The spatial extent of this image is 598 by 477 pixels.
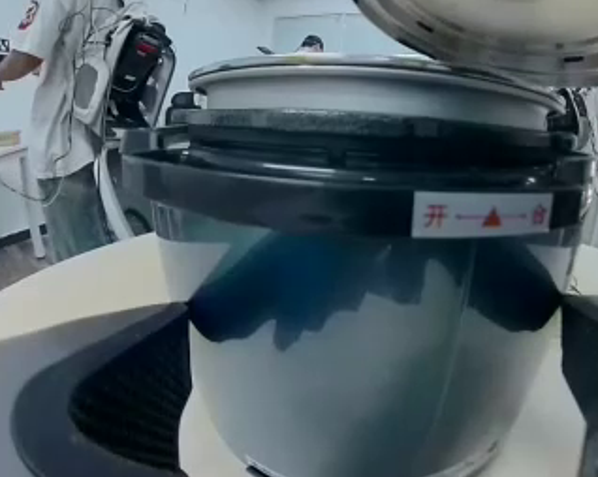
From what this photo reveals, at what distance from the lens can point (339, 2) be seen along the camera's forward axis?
3054mm

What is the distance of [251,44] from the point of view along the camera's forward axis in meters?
3.680

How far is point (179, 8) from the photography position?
8.484 feet

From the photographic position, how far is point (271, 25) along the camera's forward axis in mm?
3655

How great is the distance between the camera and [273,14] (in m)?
3.569

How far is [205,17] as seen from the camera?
2912mm

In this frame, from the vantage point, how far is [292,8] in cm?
340.2
